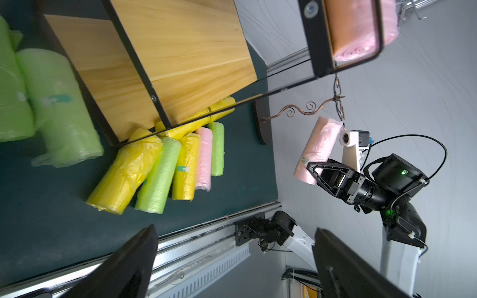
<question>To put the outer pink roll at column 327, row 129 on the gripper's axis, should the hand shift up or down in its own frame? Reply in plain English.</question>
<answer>In the end effector's frame, the vertical direction toward the outer pink roll at column 327, row 129 is down.</answer>
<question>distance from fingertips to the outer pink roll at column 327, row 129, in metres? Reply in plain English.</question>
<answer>The gap from the gripper tips to the outer pink roll at column 327, row 129 is around 0.328 m.</answer>
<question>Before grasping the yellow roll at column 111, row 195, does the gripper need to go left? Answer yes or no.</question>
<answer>Yes.</answer>
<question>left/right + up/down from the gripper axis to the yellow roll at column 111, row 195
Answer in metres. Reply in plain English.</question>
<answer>The sideways and vertical offset from the gripper's axis to the yellow roll at column 111, row 195 is 0.186 m to the left and 0.089 m down.</answer>
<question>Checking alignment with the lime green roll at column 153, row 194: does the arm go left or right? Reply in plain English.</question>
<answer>For alignment with the lime green roll at column 153, row 194, the direction of travel is left.</answer>
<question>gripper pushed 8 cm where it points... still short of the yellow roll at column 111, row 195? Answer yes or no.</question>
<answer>Yes.</answer>
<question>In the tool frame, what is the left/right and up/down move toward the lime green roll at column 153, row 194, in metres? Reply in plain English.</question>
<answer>To center the lime green roll at column 153, row 194 on the tool axis, the gripper moves 0.151 m to the left and 0.125 m down.</answer>
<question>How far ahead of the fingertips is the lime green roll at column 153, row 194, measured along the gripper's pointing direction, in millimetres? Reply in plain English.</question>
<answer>Along the gripper's pointing direction, the lime green roll at column 153, row 194 lies ahead of the fingertips by 171 mm.</answer>
